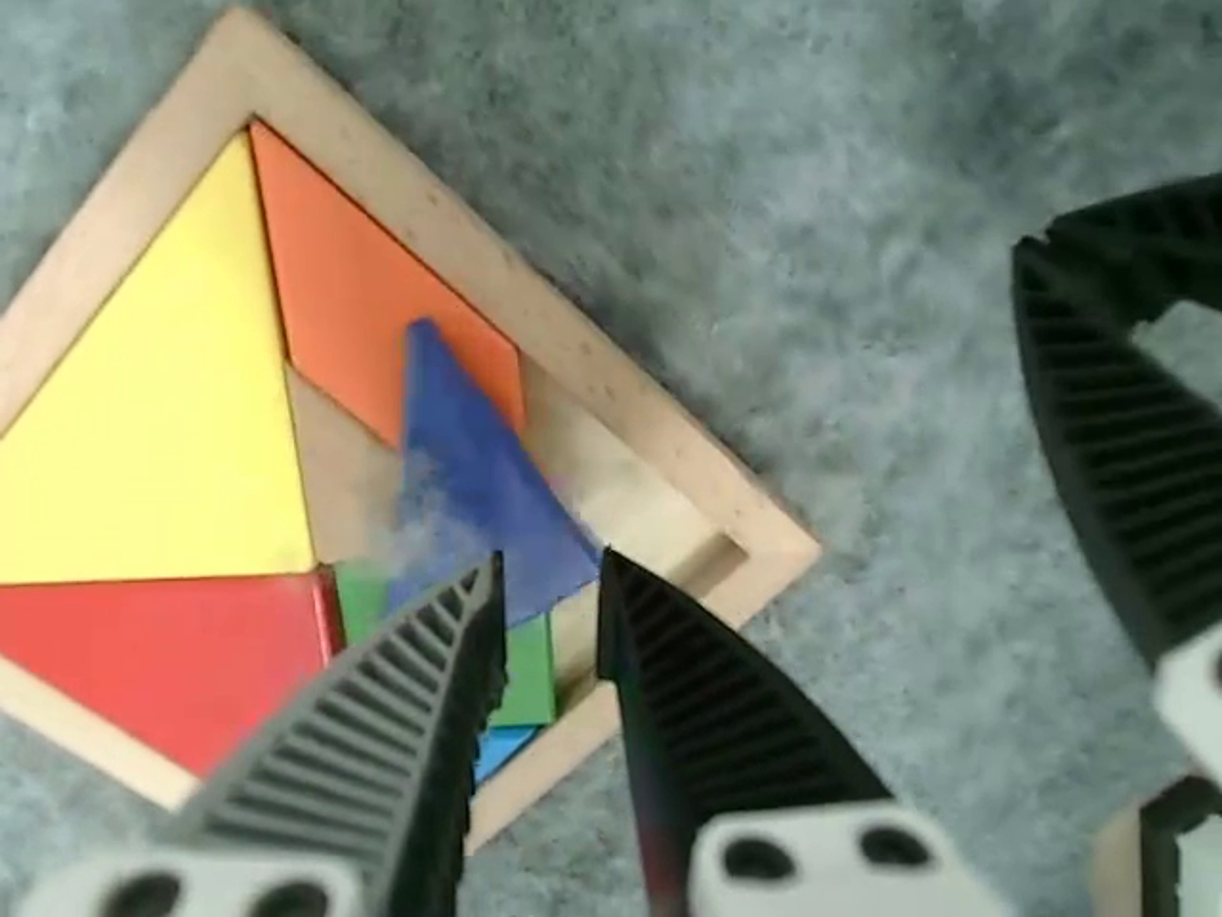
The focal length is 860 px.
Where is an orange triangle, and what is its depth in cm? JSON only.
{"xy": [363, 289], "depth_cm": 12.3}
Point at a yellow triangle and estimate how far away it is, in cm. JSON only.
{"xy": [165, 421], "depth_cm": 13.1}
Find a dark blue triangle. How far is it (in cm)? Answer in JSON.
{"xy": [466, 469], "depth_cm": 13.4}
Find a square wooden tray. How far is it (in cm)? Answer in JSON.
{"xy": [650, 411], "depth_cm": 13.6}
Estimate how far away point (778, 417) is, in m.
0.138
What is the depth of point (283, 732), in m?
0.089
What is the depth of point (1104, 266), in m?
0.116
